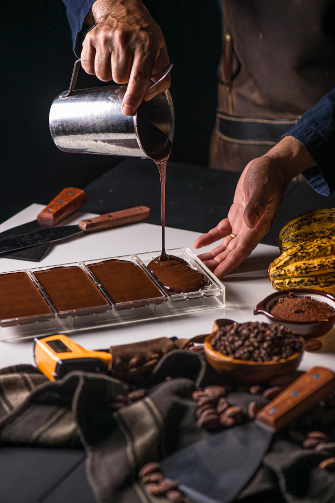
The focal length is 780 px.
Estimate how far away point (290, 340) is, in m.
0.765
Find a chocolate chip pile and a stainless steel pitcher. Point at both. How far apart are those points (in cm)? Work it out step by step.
Chocolate chip pile: pixel (256, 341), depth ≈ 75.8 cm
Stainless steel pitcher: pixel (110, 122), depth ≈ 89.5 cm
Difference across the image ≈ 28.1 cm
Depth difference = 89.5 − 75.8 = 13.7 cm
Distance = √(difference across the image² + depth difference²) = √(28.1² + 13.7²) = 31.3 cm
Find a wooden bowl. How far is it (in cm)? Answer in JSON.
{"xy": [249, 366], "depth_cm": 74.0}
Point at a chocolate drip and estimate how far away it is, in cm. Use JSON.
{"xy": [163, 180], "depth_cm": 95.9}
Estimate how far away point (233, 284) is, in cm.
97.2
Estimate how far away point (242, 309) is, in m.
0.915
